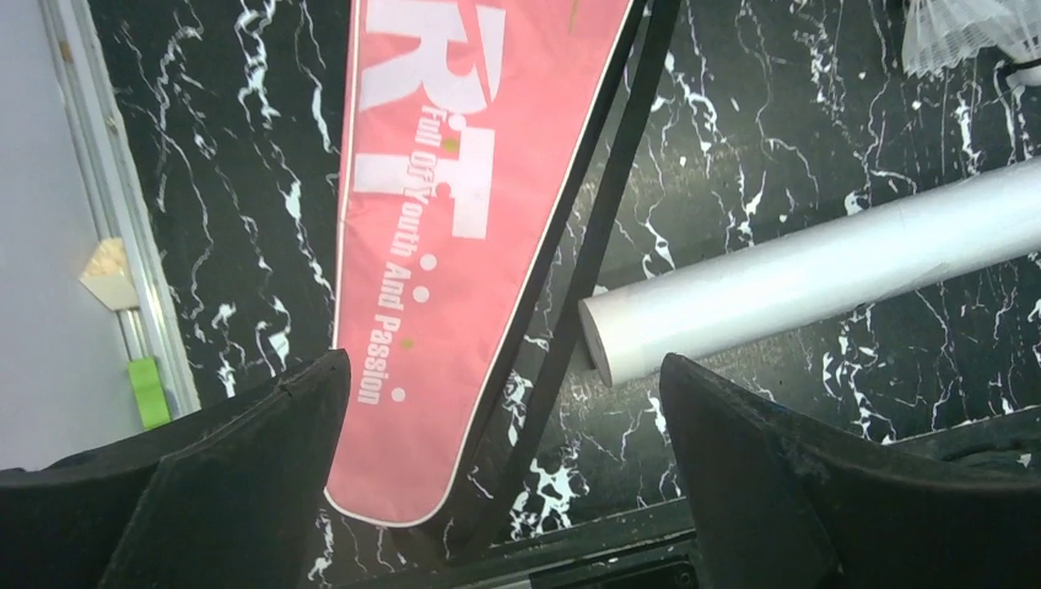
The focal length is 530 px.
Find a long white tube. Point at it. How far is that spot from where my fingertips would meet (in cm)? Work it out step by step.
Where the fingertips would meet: at (502, 363), depth ≈ 14.9 cm
Long white tube: at (934, 236), depth ≈ 35.5 cm
Ahead = object depth - fingertip depth = 35.5 - 14.9 = 20.6 cm
Right of the fingertips ≈ 28.9 cm
Down from the fingertips ≈ -6.1 cm
Distance = sqrt(ahead^2 + right^2 + down^2) = sqrt(20.6^2 + 28.9^2 + (-6.1)^2) = 36.0 cm
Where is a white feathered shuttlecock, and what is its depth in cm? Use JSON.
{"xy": [955, 27], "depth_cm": 37.2}
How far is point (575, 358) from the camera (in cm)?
41.4
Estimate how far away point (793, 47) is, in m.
0.41
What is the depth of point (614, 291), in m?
0.37
